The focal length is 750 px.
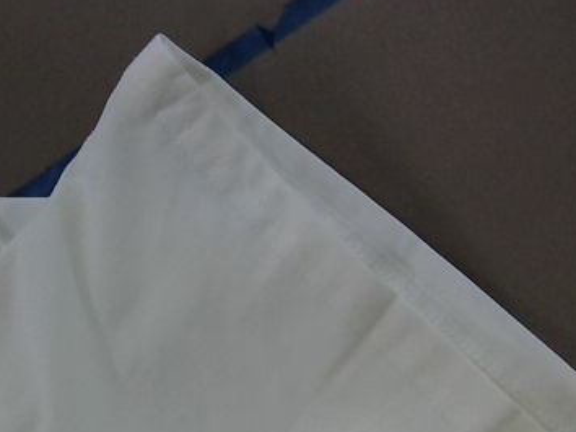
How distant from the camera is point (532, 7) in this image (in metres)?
0.261

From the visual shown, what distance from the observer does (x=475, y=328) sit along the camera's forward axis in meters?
0.247

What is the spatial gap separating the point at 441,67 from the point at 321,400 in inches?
4.77

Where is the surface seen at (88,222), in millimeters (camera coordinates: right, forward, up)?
(-71, 265, -2)

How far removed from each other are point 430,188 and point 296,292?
0.192 feet

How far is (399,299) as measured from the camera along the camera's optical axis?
251 mm

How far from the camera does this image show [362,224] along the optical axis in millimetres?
254

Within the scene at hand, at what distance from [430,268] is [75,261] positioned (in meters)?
0.124

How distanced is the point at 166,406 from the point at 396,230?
10.0cm

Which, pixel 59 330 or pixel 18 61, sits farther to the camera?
pixel 18 61

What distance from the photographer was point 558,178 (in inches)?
10.07

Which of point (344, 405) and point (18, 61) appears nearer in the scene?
point (344, 405)

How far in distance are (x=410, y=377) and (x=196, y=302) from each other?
0.253 ft

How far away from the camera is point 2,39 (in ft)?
0.959

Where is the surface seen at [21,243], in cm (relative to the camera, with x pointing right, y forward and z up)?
(-9.7, 27.0, -1.0)

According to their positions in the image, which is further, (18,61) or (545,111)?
(18,61)

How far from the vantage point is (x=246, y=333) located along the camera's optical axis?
0.258m

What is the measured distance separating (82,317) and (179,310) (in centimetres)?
3.6

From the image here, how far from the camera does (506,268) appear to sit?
256mm

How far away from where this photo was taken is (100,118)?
270mm

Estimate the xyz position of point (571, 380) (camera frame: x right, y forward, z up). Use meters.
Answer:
(0.091, 0.242, -0.053)
